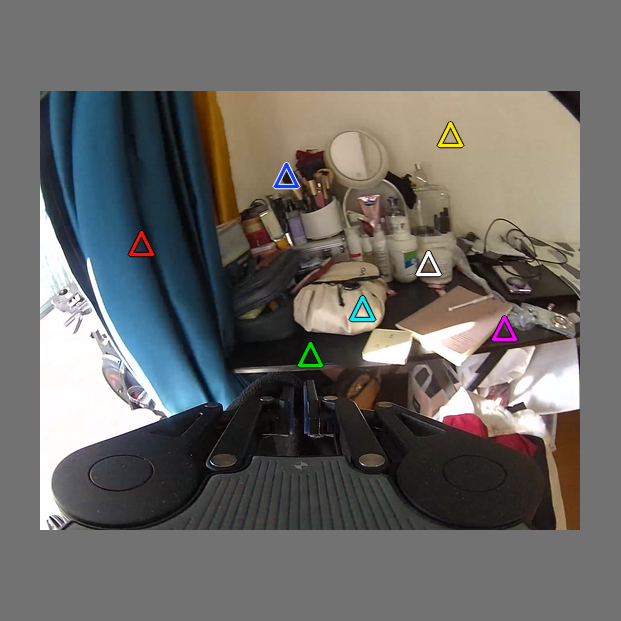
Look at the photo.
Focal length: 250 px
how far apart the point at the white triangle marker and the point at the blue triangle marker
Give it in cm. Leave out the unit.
46.8

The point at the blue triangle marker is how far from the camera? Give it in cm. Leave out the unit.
62.4

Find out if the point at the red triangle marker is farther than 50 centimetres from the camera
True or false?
false

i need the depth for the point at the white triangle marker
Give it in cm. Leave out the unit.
62.7

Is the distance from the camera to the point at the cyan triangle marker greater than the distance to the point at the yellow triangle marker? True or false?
false

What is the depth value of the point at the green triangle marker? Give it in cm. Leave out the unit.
53.3

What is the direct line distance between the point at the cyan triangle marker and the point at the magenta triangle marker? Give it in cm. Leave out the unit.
32.2

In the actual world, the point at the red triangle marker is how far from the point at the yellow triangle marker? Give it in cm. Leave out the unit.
100.7

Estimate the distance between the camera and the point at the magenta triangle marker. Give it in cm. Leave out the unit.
39.9

